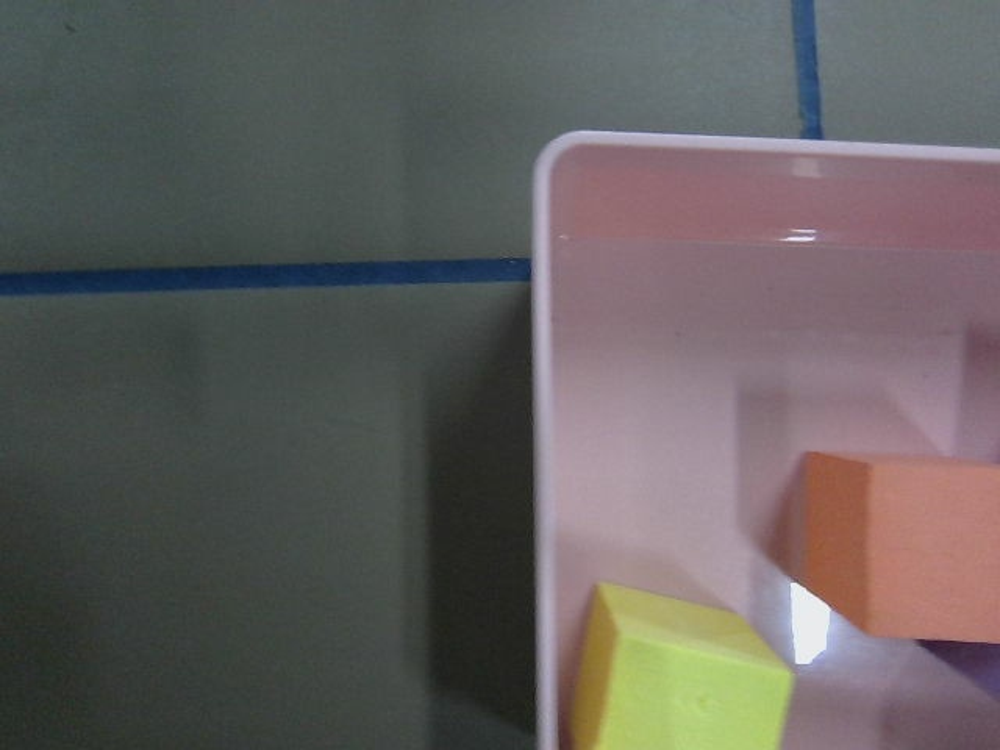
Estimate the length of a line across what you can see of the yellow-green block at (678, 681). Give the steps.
Actual size ≈ 7.9 cm
Edges: (582, 664), (788, 702)
Size in the image = √((788 − 582)² + (702 − 664)²) = 209 px
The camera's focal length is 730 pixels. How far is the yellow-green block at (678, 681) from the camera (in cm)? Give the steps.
Depth = focal length × actual size ÷ size in the image = 730 × 7.9 ÷ 209 = 27.6 cm
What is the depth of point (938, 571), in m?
0.26
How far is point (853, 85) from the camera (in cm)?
31.8
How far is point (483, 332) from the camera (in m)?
0.32
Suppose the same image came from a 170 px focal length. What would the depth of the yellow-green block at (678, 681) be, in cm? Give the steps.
Depth = focal length × actual size ÷ size in the image = 170 × 7.9 ÷ 209 = 6.4 cm
